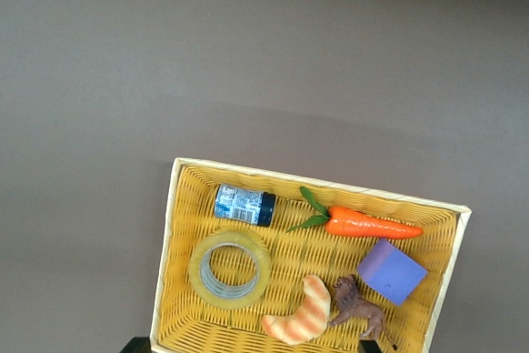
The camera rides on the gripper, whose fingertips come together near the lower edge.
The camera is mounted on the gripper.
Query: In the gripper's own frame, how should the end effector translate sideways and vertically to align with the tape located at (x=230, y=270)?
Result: 5.5 centimetres to the left; 4.6 centimetres down
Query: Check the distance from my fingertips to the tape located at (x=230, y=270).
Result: About 32.1 centimetres
